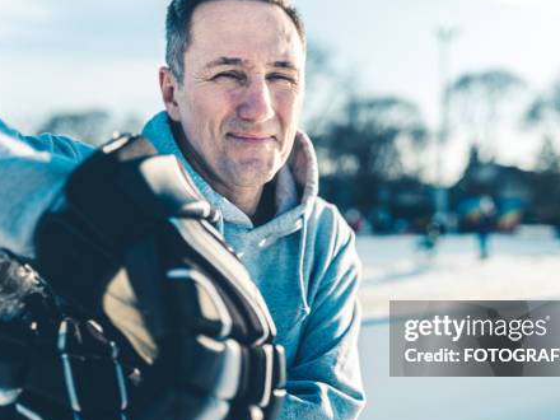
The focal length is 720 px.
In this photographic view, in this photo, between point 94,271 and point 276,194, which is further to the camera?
point 276,194

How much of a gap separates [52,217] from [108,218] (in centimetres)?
4

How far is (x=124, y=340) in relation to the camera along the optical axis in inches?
22.7

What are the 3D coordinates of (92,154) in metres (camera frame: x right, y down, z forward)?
(-0.13, -0.04, 0.53)

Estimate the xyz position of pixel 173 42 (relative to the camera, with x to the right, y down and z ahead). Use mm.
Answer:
(-128, -201, 886)

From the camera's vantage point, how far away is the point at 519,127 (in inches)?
1185

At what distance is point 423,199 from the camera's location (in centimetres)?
2795

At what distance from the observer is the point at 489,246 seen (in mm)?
18102

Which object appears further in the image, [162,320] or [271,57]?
[271,57]

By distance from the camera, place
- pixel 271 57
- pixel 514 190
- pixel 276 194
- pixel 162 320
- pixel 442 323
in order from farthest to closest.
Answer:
pixel 514 190, pixel 442 323, pixel 276 194, pixel 271 57, pixel 162 320

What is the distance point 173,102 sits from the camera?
932 mm

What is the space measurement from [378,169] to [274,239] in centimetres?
2749

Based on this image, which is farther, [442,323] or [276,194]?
[442,323]

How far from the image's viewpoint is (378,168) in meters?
28.1

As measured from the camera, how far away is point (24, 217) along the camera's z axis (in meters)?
0.51

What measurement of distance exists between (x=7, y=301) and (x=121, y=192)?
0.56 ft

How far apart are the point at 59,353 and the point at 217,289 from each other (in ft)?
0.55

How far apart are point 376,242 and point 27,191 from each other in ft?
66.1

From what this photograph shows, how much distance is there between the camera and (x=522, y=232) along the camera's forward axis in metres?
26.4

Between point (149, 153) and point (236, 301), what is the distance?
0.44 ft

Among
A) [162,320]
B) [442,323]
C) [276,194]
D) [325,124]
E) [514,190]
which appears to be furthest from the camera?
[514,190]

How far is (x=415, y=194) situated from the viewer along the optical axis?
2841 cm

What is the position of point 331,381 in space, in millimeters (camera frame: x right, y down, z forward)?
(61, 203, 844)
